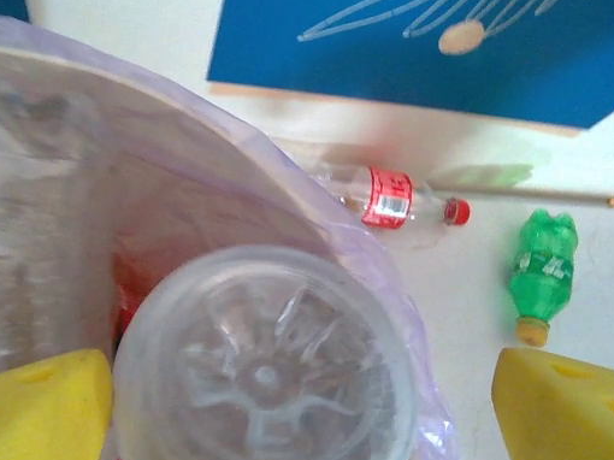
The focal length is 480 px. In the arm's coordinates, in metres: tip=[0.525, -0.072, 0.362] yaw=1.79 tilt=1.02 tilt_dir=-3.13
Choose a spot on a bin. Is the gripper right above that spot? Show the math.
Bin: pixel (312, 206)
Going straight down, the gripper lands at: (168, 453)
Error right in the image ≈ 0.017 m
Error up in the image ≈ 0.061 m
Image right, in the arm's axes = (cos(yaw), sin(yaw)) = (cos(1.79), sin(1.79)) = (-0.217, 0.976)
Image up, in the arm's axes = (-sin(yaw), cos(yaw)) = (-0.976, -0.217)
Move = error right × image right + error up × image up = 0.017 × (-0.217, 0.976) + 0.061 × (-0.976, -0.217) = (-0.063, 0.003) m
New position = tip + move = (0.525, -0.072) + (-0.063, 0.003) = (0.462, -0.069) m
Distance to move = √((-0.063)² + 0.003²) = 0.063 m
Lined up (within 0.02 m)? 0.063 ≥ 0.02, so no
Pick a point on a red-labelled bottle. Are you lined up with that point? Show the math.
Red-labelled bottle: pixel (397, 199)
Going straight down, the gripper lands at: (168, 453)
Error right in the image ≈ 0.193 m
Error up in the image ≈ 0.226 m
Image right, in the arm's axes = (cos(yaw), sin(yaw)) = (cos(1.79), sin(1.79)) = (-0.217, 0.976)
Image up, in the arm's axes = (-sin(yaw), cos(yaw)) = (-0.976, -0.217)
Move = error right × image right + error up × image up = 0.193 × (-0.217, 0.976) + 0.226 × (-0.976, -0.217) = (-0.262, 0.139) m
New position = tip + move = (0.525, -0.072) + (-0.262, 0.139) = (0.263, 0.067) m
Distance to move = √((-0.262)² + 0.139²) = 0.297 m
Lined up (within 0.02 m)? 0.297 ≥ 0.02, so no
